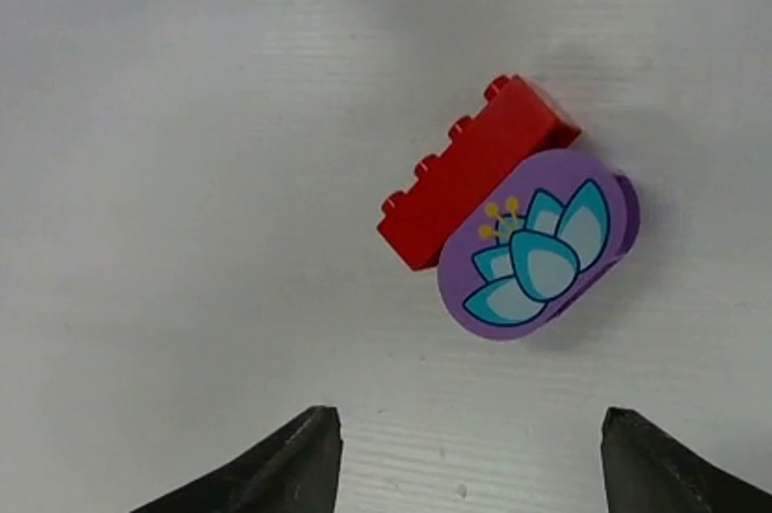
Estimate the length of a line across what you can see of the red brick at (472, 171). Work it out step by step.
Physical span ≈ 6.3 cm
Opposite edges: (394, 250), (546, 99)
Span in pixels = √((546 − 394)² + (250 − 99)²) = 214 px
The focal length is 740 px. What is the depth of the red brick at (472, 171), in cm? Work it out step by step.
Depth = focal length × physical span ÷ span in pixels = 740 × 6.3 ÷ 214 = 21.8 cm
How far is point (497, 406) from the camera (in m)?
0.255
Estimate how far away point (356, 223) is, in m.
0.263
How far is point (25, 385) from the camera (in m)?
0.336
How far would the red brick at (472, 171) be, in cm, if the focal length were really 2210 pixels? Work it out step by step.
Depth = focal length × physical span ÷ span in pixels = 2210 × 6.3 ÷ 214 = 65.1 cm
